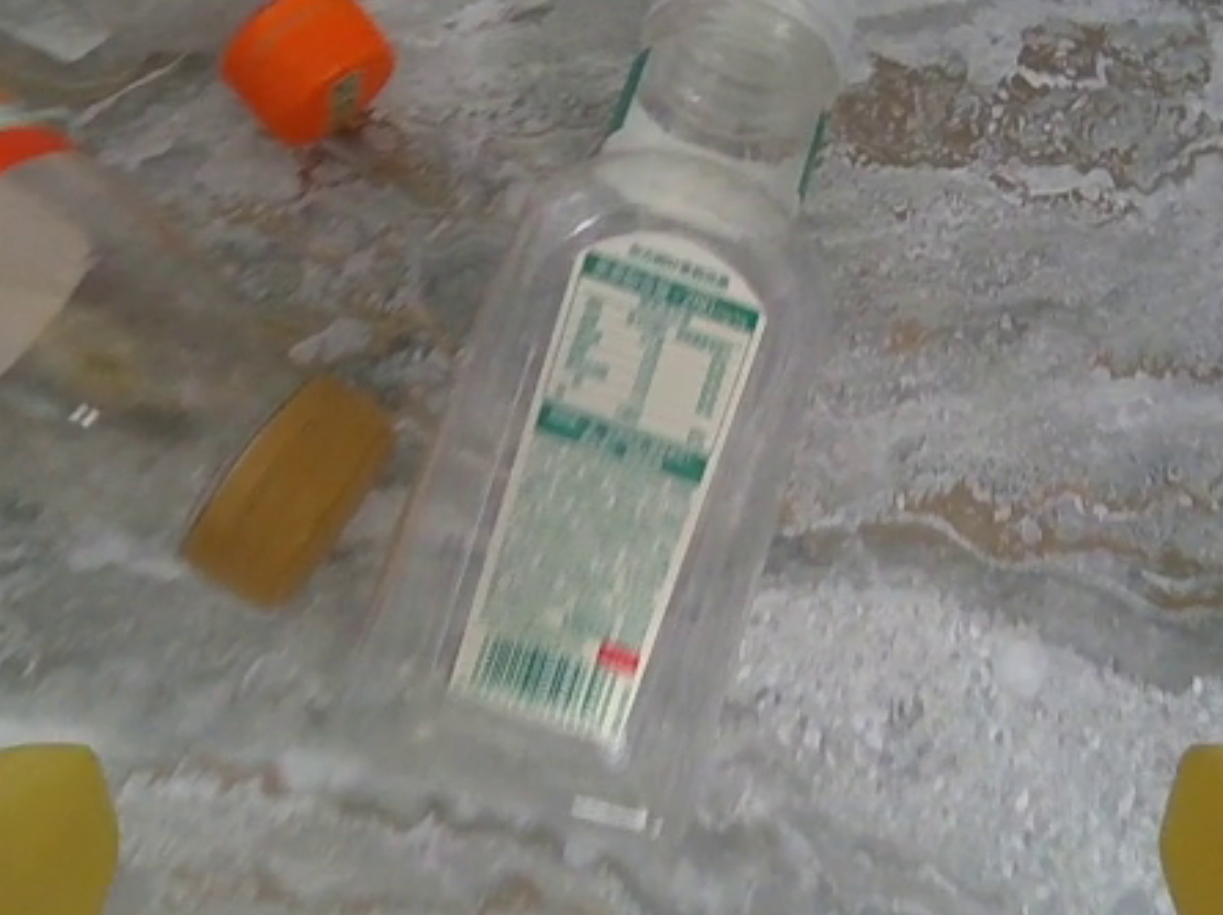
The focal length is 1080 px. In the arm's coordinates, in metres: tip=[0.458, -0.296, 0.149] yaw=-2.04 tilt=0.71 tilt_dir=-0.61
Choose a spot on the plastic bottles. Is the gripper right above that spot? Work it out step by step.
Plastic bottles: at (625, 471)
Going straight down, the gripper lands at: (584, 758)
Error right in the image ≈ 0.006 m
Error up in the image ≈ 0.042 m
Image right, in the arm's axes = (cos(yaw), sin(yaw)) = (cos(-2.04), sin(-2.04)) = (-0.452, -0.892)
Image up, in the arm's axes = (-sin(yaw), cos(yaw)) = (0.892, -0.452)
Move = error right × image right + error up × image up = 0.006 × (-0.452, -0.892) + 0.042 × (0.892, -0.452) = (0.035, -0.024) m
Goal = tip + move = (0.458, -0.296) + (0.035, -0.024) = (0.493, -0.320) m
Distance to move = √(0.035² + (-0.024)²) = 0.042 m
Lined up (within 0.02 m)? 0.042 ≥ 0.02, so no
